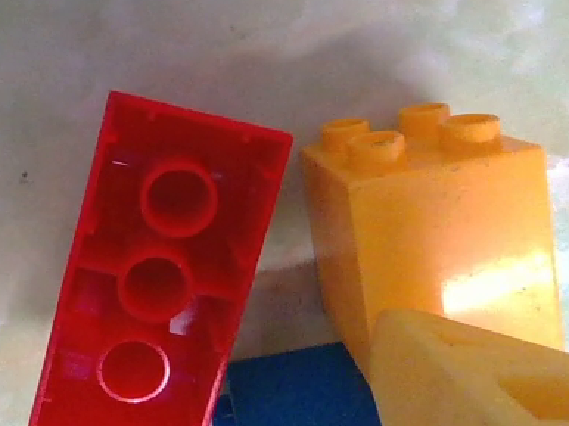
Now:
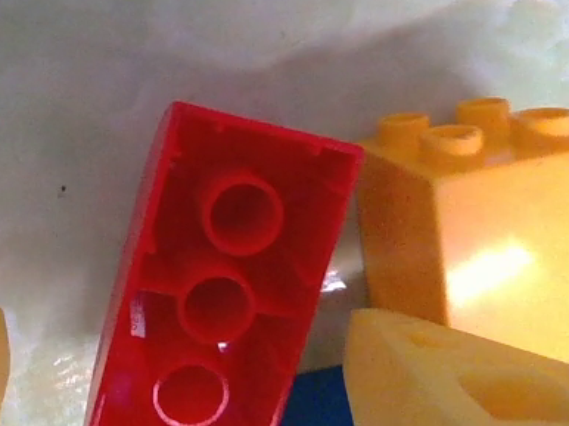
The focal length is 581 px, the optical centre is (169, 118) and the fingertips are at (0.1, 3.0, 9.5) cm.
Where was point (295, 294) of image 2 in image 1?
[233, 276]
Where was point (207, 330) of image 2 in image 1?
[147, 309]
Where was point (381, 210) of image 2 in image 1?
[319, 209]
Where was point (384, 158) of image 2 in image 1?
[318, 162]
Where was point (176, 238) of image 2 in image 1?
[116, 220]
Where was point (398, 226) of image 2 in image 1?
[331, 224]
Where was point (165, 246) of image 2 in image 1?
[105, 228]
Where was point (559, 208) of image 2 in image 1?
[478, 209]
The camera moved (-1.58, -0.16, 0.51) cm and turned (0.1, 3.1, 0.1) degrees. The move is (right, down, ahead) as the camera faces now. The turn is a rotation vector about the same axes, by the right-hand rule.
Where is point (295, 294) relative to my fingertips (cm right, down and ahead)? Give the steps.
Same point in image 1: (233, 276)
Lens distortion: small
Without the rotation = (233, 276) rotated by (-0.1, -3.1, -0.1) degrees = (202, 276)
Shift in x = 202 − 295 = -93 px
Pixels from centre = 202 − 169 = 33 px
Depth = (focal length × move right − pixels from centre × move ahead) ÷ shift = (581 × (-1.58) − 33 × 0.51) ÷ (-93) = (-917.98 − 16.83) ÷ (-93) = -934.81 ÷ (-93) = 10.1 cm
Right of the camera = (x − centre x) × depth ÷ focal length = (295 − 169) × 10.1 ÷ 581 = 2.2 cm
Down from the camera = (y − centre y) × depth ÷ focal length = (294 − 118) × 10.1 ÷ 581 = 3.1 cm
Offset = (right, down, depth) − fingertips = (2.2, 3.1, 10.1) − (0.1, 3.0, 9.5) = (2.1, 0.1, 0.6) cm
If I closed now, would that point be between the fingertips? maybe
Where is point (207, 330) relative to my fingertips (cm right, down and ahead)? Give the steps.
Same point in image 1: (147, 309)
Lens distortion: small
Without the rotation = (147, 309) rotated by (-0.1, -3.1, -0.1) degrees = (116, 311)
Shift in x = 116 − 207 = -91 px
Pixels from centre = 116 − 169 = -53 px
Depth = (focal length × move right − pixels from centre × move ahead) ÷ shift = (581 × (-1.58) − (-53) × 0.51) ÷ (-91) = (-917.98 − (-27.03)) ÷ (-91) = -890.95 ÷ (-91) = 9.8 cm
Right of the camera = (x − centre x) × depth ÷ focal length = (207 − 169) × 9.8 ÷ 581 = 0.6 cm
Down from the camera = (y − centre y) × depth ÷ focal length = (330 − 118) × 9.8 ÷ 581 = 3.6 cm
Offset = (right, down, depth) − fingertips = (0.6, 3.6, 9.8) − (0.1, 3.0, 9.5) = (0.5, 0.6, 0.3) cm
If I closed now, would that point be between the fingertips? yes
